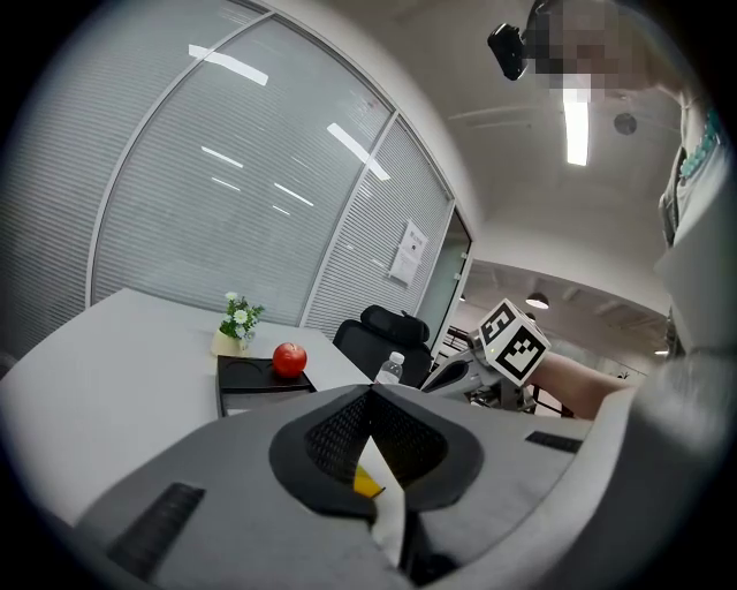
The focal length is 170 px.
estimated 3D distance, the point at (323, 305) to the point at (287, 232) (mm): 470
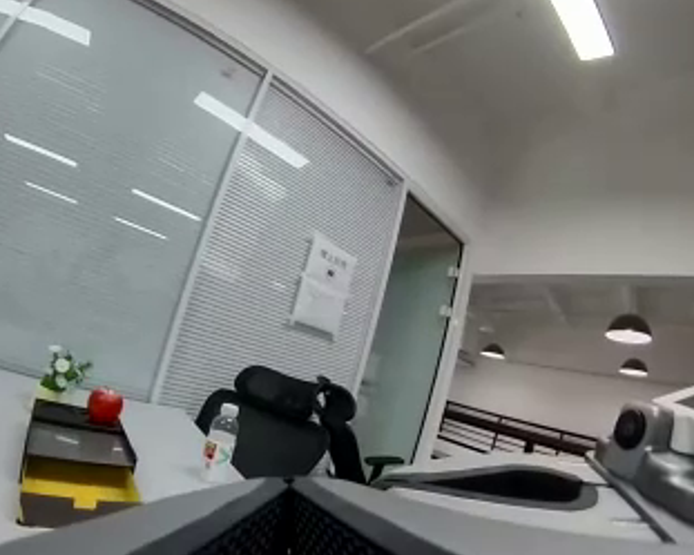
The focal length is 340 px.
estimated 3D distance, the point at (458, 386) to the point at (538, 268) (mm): 3421
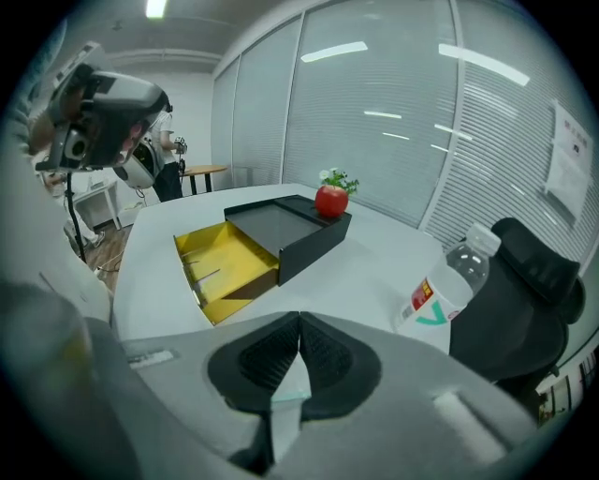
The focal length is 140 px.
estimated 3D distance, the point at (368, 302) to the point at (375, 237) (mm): 288
